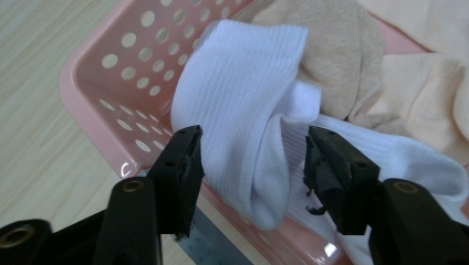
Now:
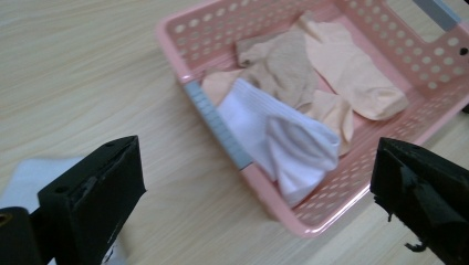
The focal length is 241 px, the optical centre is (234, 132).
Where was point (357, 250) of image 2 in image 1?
out of view
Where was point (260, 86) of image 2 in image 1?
hidden
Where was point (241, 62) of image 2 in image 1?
hidden
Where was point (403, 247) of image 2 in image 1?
out of view
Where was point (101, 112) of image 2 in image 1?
[85, 189]
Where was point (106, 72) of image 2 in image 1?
[77, 132]
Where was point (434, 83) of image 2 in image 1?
out of view
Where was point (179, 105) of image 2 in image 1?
hidden
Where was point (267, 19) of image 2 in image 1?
out of view
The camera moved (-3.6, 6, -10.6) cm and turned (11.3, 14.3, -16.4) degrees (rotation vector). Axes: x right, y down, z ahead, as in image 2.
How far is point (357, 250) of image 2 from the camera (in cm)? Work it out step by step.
Same point in image 1: out of view, so can't triangulate
Estimated depth ≈ 24.5 cm
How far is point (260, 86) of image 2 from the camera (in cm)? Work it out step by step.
Same point in image 1: hidden, so can't triangulate
Estimated depth ≈ 26.3 cm
